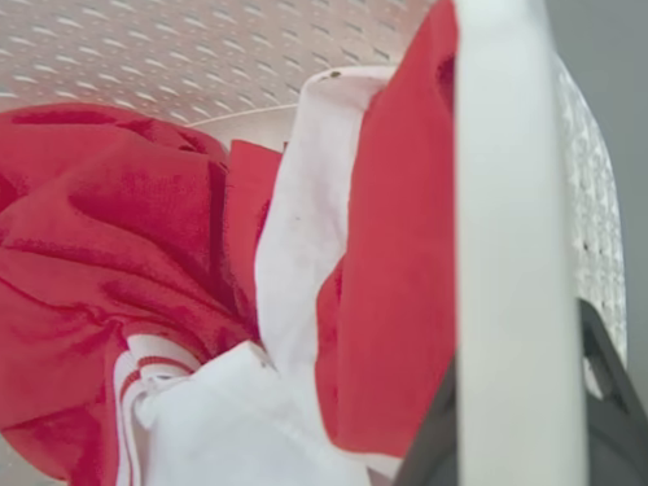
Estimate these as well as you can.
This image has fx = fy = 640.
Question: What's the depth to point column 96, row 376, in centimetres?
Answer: 21.6 centimetres

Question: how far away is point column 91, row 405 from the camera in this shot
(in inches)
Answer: 8.7 inches

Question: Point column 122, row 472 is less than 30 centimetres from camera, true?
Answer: Yes

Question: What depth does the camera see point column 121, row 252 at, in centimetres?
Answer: 22.3 centimetres

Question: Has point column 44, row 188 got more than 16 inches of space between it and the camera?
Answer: No

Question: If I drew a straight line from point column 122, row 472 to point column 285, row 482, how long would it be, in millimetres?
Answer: 49 millimetres

